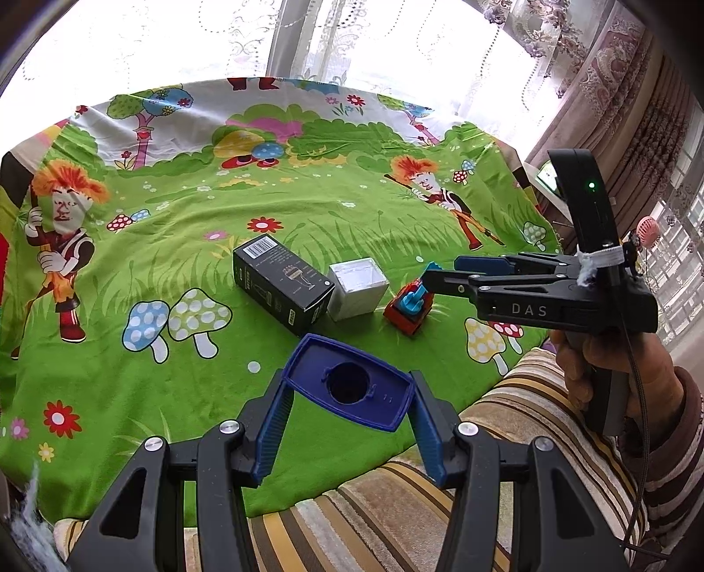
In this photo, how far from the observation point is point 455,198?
47.4cm

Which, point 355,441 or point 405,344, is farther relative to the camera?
point 405,344

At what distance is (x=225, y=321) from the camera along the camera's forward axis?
0.691 feet

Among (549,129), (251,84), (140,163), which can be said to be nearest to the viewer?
(140,163)

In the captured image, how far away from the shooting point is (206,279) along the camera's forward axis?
0.228 metres

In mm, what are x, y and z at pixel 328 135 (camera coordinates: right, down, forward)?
(-36, -327, 452)

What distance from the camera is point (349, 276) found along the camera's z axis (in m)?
0.222

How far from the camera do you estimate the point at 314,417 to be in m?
0.185

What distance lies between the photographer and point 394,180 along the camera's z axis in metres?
0.452

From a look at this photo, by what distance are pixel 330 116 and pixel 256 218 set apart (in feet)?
1.087

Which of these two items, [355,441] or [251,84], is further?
[251,84]

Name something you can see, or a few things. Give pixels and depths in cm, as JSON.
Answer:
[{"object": "white box", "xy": [357, 288], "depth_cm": 21.6}, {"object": "striped cushion", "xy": [396, 506], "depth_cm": 11.9}, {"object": "truck", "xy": [409, 306], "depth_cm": 24.1}, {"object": "black box", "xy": [282, 284], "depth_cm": 20.2}]

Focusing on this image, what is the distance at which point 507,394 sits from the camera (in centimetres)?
20.6

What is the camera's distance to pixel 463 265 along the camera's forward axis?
0.237 m

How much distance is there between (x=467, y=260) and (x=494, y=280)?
96mm

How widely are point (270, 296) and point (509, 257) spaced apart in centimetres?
20.7

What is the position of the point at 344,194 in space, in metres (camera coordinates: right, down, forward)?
(-0.005, -0.162, 0.379)

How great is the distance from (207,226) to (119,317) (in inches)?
5.78
